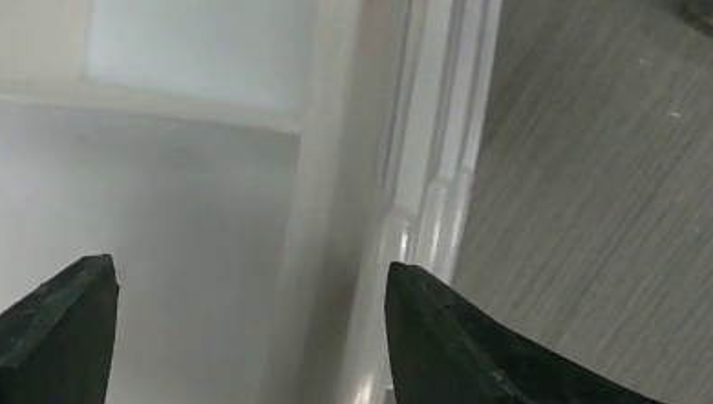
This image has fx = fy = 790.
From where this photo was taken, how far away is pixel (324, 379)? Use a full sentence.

From the lens, pixel (324, 379) is about 13.9 cm away.

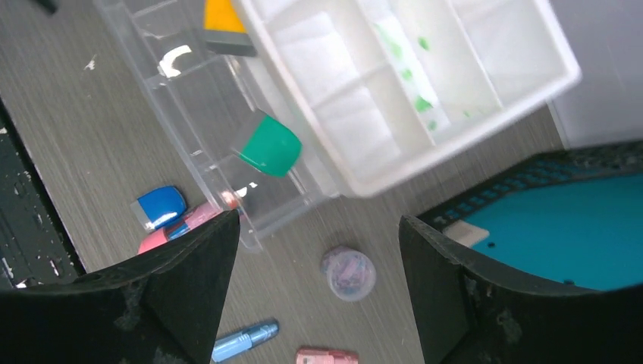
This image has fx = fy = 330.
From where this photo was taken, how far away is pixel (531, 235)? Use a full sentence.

From the lens, pixel (531, 235) is about 34.2 cm away.

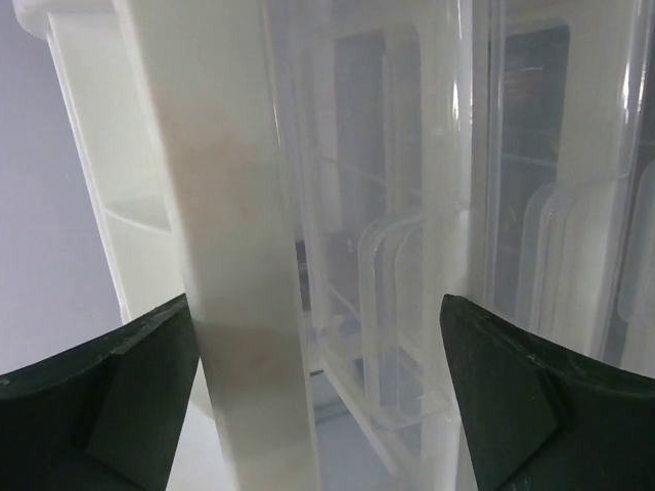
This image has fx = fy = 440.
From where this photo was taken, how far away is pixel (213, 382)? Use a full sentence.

From the lens, pixel (213, 382) is about 12.2 cm away.

